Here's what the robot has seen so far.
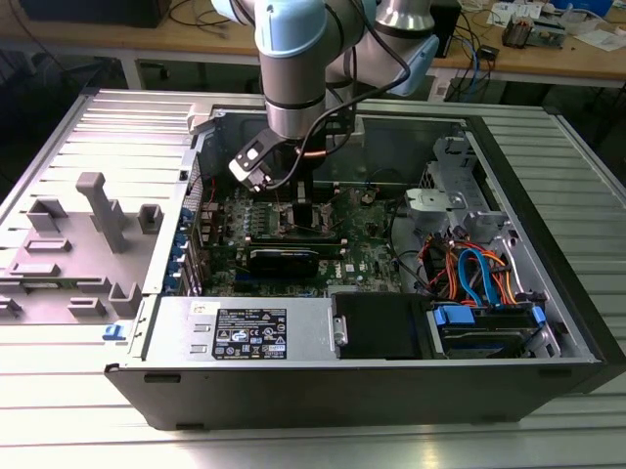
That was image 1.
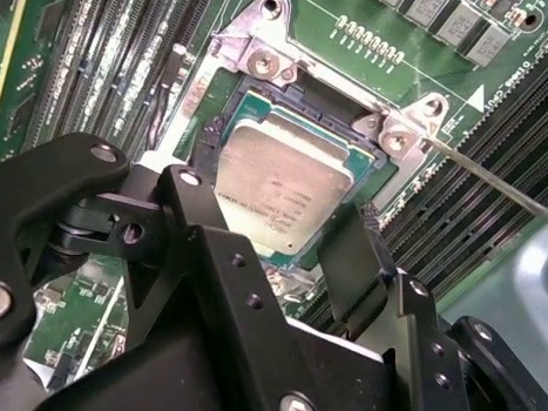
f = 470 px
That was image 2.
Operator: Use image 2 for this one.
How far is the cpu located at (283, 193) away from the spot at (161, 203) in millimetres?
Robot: I get 49 millimeters.
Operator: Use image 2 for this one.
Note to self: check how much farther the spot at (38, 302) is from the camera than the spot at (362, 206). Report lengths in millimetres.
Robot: The spot at (38, 302) is farther by 33 millimeters.
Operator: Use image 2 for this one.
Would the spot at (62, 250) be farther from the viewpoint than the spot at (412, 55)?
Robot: No.
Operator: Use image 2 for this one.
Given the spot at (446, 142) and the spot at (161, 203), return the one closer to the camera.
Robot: the spot at (161, 203)
